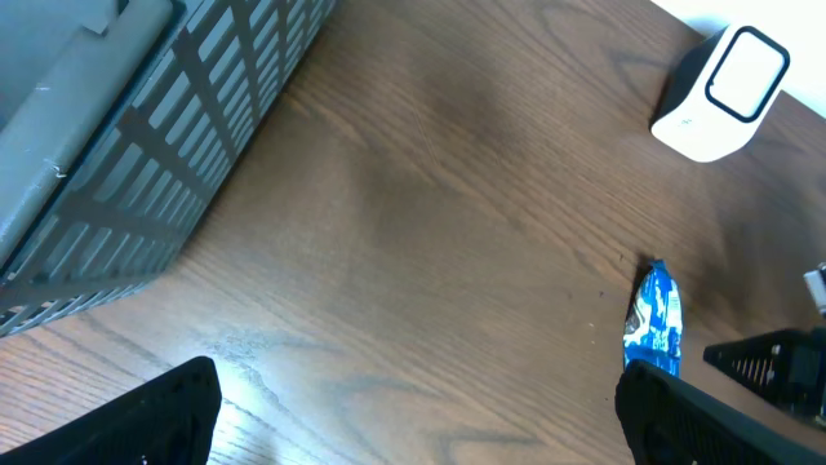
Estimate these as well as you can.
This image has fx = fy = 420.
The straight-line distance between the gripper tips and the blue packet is 0.429 meters.
